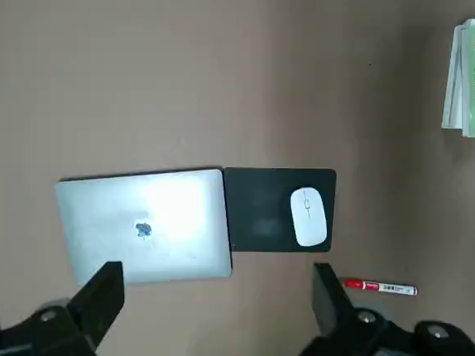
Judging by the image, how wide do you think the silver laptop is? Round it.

0.21 meters.

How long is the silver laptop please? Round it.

0.30 meters.

